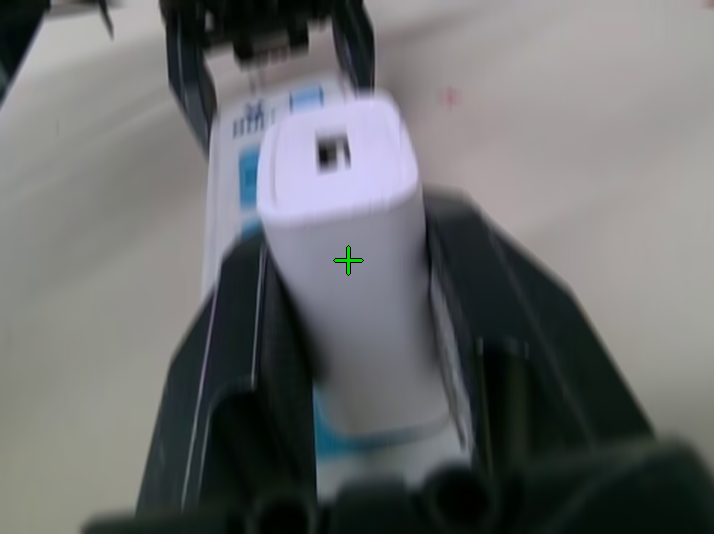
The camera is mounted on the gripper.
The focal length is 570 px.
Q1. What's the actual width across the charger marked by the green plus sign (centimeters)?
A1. 1.9 centimetres

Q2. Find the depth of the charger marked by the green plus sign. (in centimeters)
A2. 7.3 centimetres

